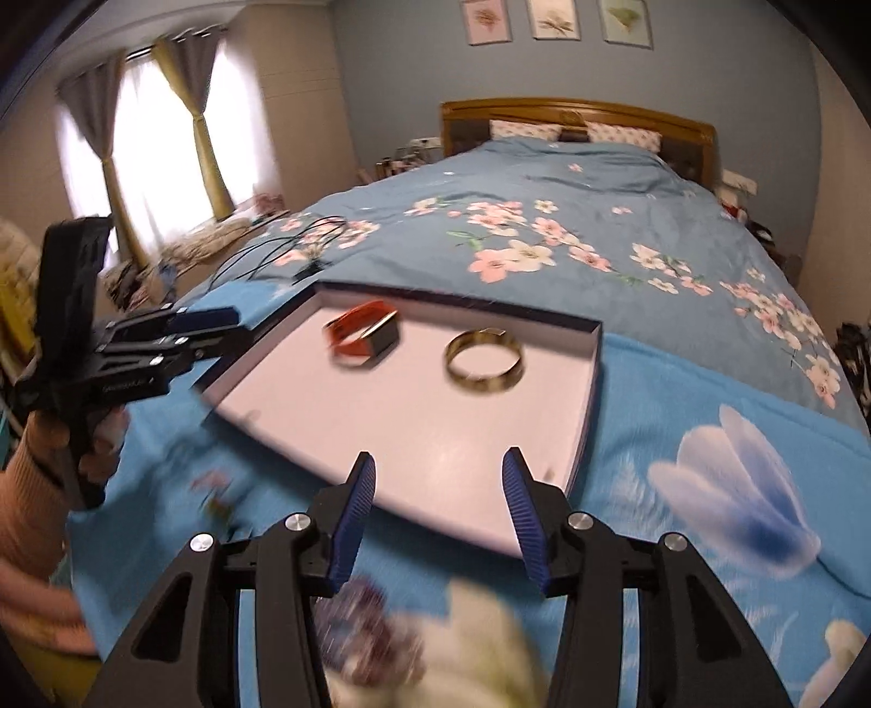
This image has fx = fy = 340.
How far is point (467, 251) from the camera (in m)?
0.527
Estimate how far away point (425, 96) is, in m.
1.812
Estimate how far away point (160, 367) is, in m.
0.128
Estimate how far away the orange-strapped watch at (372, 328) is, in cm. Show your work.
Actual span ≈ 6.4 cm
Edges: (330, 347), (398, 317)
Span in the image = √((398 − 330)² + (347 − 317)²) = 74 px
Distance = focal length × actual span ÷ span in the image = 340 × 6.4 ÷ 74 = 29.4 cm
